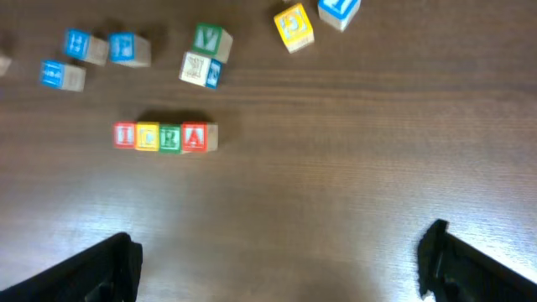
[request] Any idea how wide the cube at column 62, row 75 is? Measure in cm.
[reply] about 3.2 centimetres
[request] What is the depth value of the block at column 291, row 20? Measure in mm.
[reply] about 266 millimetres
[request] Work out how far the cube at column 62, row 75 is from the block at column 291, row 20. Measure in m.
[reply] about 0.289 metres
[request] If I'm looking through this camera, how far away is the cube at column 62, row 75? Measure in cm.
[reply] about 33.5 centimetres
